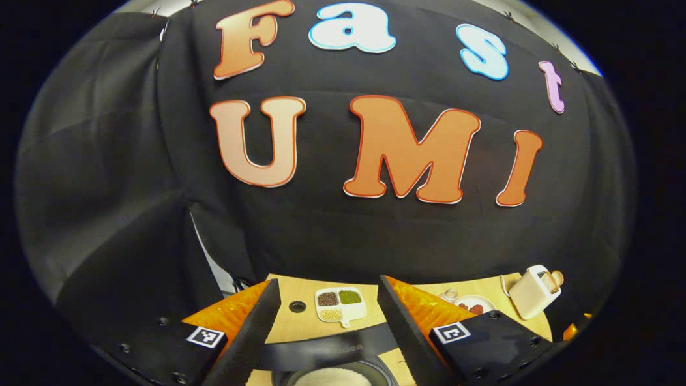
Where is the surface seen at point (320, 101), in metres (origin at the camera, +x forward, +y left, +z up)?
(0.485, 0.053, 0.266)

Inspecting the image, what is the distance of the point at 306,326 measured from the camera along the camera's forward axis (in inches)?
20.20

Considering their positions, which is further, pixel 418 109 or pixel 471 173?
pixel 471 173

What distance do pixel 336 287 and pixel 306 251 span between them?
19.1 centimetres

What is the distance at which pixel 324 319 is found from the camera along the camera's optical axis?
53.6 centimetres

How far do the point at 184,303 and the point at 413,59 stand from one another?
1330 mm

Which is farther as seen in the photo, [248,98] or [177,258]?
[177,258]

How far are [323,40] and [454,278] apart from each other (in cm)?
102.7

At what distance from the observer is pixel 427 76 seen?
0.42 meters

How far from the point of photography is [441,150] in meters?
0.50

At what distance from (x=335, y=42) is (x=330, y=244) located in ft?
2.32

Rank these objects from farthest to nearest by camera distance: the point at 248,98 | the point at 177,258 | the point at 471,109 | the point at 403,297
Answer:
1. the point at 177,258
2. the point at 248,98
3. the point at 471,109
4. the point at 403,297

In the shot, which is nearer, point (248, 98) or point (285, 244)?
point (248, 98)

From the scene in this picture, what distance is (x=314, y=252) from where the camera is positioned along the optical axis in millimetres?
727

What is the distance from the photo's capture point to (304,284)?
2.317ft

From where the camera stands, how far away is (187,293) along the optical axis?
2.116 feet

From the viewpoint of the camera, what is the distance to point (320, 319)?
539mm

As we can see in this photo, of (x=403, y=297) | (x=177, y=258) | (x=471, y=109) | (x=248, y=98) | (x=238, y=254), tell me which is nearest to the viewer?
(x=403, y=297)

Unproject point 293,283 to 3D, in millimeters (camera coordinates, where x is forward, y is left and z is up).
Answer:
(701, 181, -390)

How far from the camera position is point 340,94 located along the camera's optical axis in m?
0.47

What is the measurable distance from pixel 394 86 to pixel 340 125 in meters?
0.18

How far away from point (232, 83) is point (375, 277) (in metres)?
0.91

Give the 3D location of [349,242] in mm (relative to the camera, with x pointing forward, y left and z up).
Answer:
(684, -23, -190)
